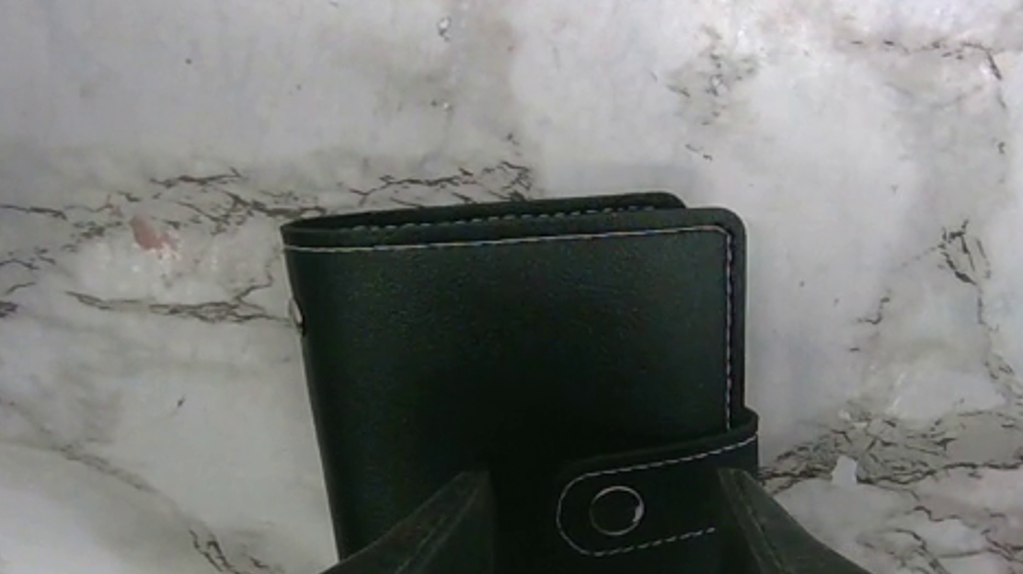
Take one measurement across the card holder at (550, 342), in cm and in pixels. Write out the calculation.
True span ≈ 7.9 cm
Opposite edges: (327, 481), (753, 454)
Span in pixels = sqrt((753 - 327)^2 + (481 - 454)^2) = 427 px
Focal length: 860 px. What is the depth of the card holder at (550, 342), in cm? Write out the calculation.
Depth = focal length * true span / span in pixels = 860 * 7.9 / 427 = 15.9 cm
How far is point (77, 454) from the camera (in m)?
0.165
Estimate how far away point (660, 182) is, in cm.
16.1
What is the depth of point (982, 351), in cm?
17.9
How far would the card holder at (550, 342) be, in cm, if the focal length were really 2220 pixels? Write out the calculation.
Depth = focal length * true span / span in pixels = 2220 * 7.9 / 427 = 41.1 cm
